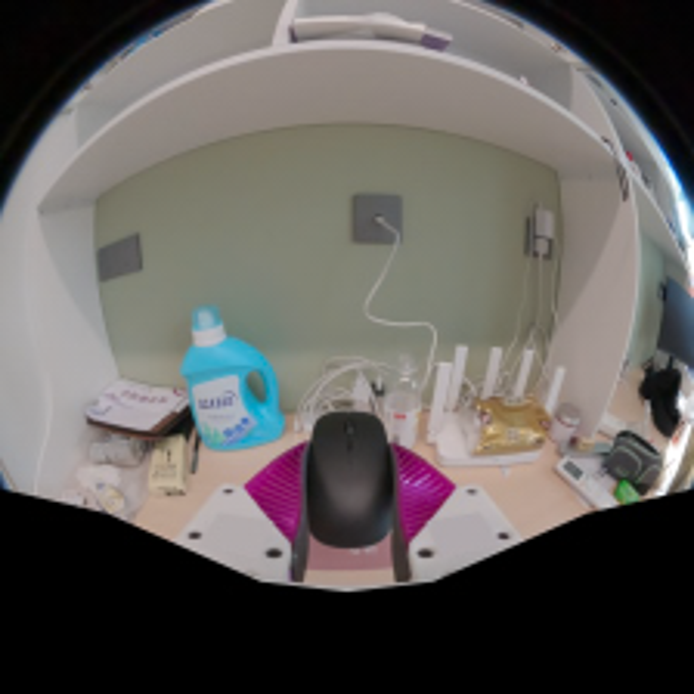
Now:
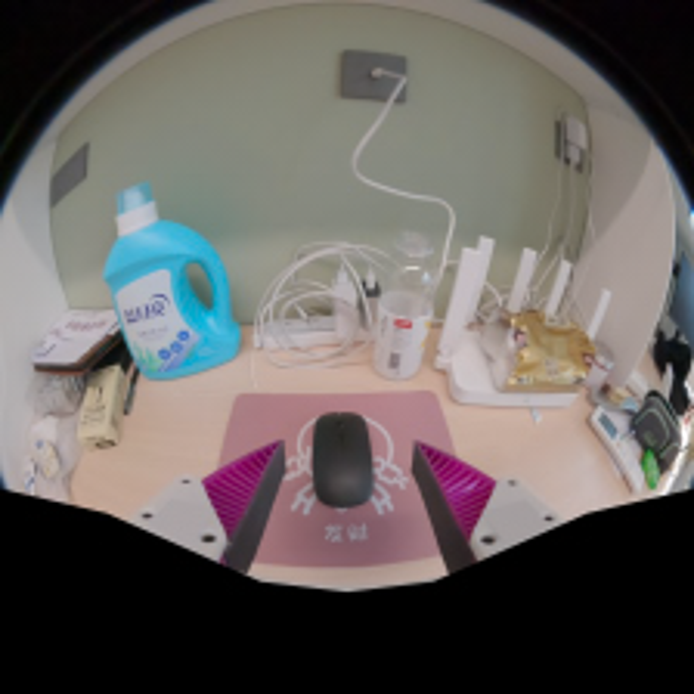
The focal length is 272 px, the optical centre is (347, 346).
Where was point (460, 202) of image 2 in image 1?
[443, 318]
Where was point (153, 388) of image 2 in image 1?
[216, 456]
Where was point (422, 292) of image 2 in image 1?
[414, 393]
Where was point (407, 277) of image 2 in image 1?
[402, 385]
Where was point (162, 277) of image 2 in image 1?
[232, 380]
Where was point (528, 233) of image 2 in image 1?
[500, 328]
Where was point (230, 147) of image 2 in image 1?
[274, 281]
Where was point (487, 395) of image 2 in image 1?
[464, 459]
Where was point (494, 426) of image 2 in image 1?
[469, 480]
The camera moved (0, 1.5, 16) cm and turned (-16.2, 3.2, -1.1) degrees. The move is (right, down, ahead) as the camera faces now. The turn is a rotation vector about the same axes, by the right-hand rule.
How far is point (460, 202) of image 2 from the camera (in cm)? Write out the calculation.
In image 1: (443, 318)
Lens distortion: too large to triangulate
Estimated depth ≈ 33.5 cm
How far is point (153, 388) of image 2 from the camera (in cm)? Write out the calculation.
In image 1: (216, 456)
Lens distortion: too large to triangulate
Estimated depth ≈ 32.5 cm
